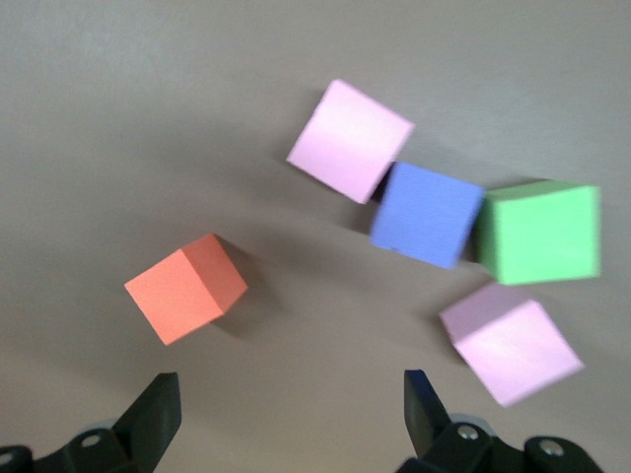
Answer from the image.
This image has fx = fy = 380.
Question: Camera-to-green block near (539,232) range?
a: 148 mm
b: 249 mm
Answer: b: 249 mm

Question: What distance is there between the pink block near (512,338) and the purple block near (351,143)?
a: 58 mm
b: 101 mm
c: 34 mm
d: 176 mm
Answer: d: 176 mm

Question: Quick one: the pink block near (512,338) or the surface at (179,414), which is farther out from the camera?
a: the pink block near (512,338)
b: the surface at (179,414)
Answer: a: the pink block near (512,338)

Question: Which is nearer to the camera, would you say: the purple block near (351,143) or the surface at (36,209)?
a: the purple block near (351,143)
b: the surface at (36,209)
Answer: a: the purple block near (351,143)

Question: The surface at (155,153) — depth?
a: 716 mm
b: 332 mm
Answer: b: 332 mm

